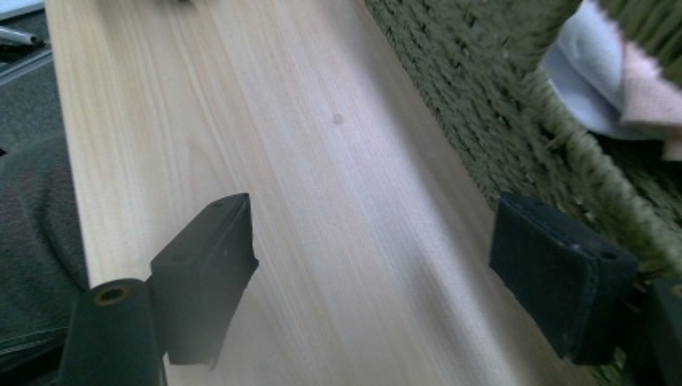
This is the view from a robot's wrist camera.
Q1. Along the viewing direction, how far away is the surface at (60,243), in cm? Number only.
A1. 27.0

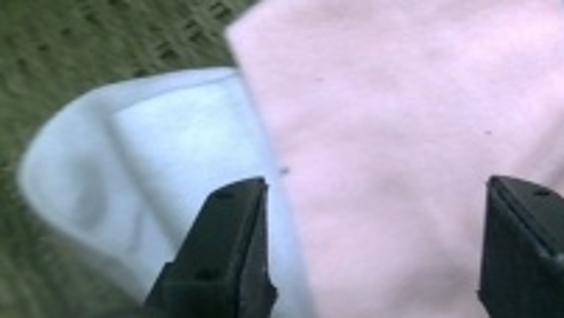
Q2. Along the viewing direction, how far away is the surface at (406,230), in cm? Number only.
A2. 14.5

